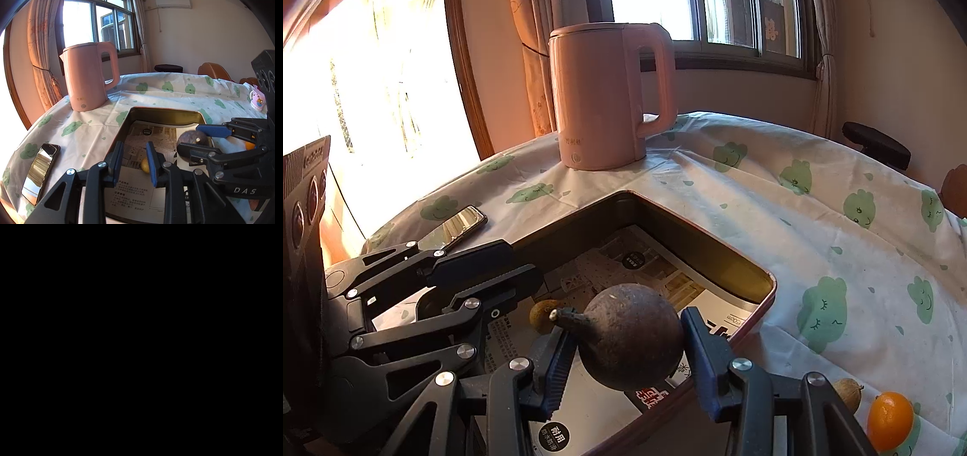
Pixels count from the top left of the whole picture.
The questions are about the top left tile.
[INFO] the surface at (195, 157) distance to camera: 3.5 in
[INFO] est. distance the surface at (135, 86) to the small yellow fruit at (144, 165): 12.0 in
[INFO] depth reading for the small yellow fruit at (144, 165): 5.5 in
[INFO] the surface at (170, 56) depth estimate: 80.6 in
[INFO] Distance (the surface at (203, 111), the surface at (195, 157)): 8.6 in
